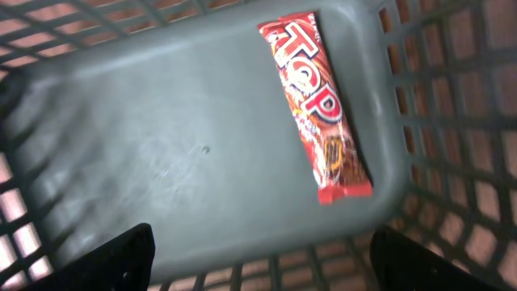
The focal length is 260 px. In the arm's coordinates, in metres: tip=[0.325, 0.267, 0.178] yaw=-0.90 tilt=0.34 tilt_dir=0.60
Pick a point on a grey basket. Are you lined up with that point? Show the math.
Grey basket: pixel (444, 68)
Spot straight below the gripper: (254, 160)
Offset right in the image: about 0.130 m
Offset up in the image: about 0.079 m
Image right, in the arm's axes = (cos(yaw), sin(yaw)) = (cos(-0.90), sin(-0.90)) = (0.622, -0.783)
Image up, in the arm's axes = (-sin(yaw), cos(yaw)) = (0.783, 0.622)
Move = offset right * image right + offset up * image up = 0.130 * (0.622, -0.783) + 0.079 * (0.783, 0.622) = (0.143, -0.053) m
Target = tip + move = (0.325, 0.267) + (0.143, -0.053) = (0.468, 0.214) m
Distance to move = sqrt(0.143^2 + (-0.053)^2) = 0.153 m
Lined up (within 0.02 m)? 0.153 >= 0.02, so no
